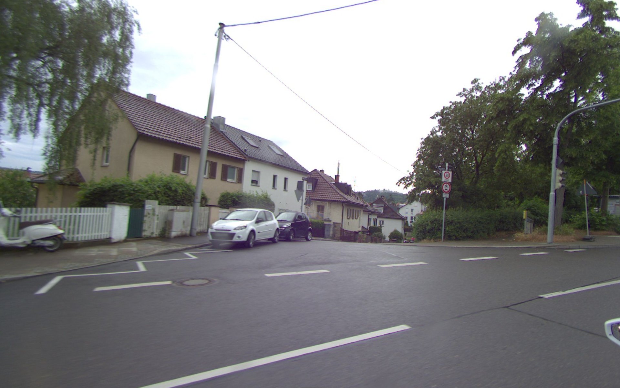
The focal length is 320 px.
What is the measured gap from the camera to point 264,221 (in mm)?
13572

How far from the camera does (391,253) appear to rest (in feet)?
32.9

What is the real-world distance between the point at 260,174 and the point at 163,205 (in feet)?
38.8

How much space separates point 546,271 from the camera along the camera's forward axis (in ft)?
23.8

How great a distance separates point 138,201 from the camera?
12.1 meters

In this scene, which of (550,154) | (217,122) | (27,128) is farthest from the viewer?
(217,122)

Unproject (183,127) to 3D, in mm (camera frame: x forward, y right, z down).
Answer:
(20561, -8334, -4295)

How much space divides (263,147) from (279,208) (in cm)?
538

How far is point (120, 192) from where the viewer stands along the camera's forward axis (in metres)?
12.8

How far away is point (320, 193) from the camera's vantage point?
119 ft

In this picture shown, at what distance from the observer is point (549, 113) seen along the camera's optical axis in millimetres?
15585

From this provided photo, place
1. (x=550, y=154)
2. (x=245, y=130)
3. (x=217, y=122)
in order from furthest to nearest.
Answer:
1. (x=245, y=130)
2. (x=217, y=122)
3. (x=550, y=154)

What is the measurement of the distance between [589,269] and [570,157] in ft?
38.1

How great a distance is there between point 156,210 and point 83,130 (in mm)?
4142

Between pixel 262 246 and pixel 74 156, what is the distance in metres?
7.32

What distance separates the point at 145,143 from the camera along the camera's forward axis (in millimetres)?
16917

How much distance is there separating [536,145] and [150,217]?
1914 cm

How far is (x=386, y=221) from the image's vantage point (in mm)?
65904

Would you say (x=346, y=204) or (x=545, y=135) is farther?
(x=346, y=204)

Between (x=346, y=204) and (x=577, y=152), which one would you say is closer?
(x=577, y=152)

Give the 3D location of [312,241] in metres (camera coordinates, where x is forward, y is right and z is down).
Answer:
(14.84, 0.02, 2.02)

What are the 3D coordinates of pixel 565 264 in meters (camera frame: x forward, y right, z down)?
(8.15, 6.48, 1.68)

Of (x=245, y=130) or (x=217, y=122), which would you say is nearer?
(x=217, y=122)
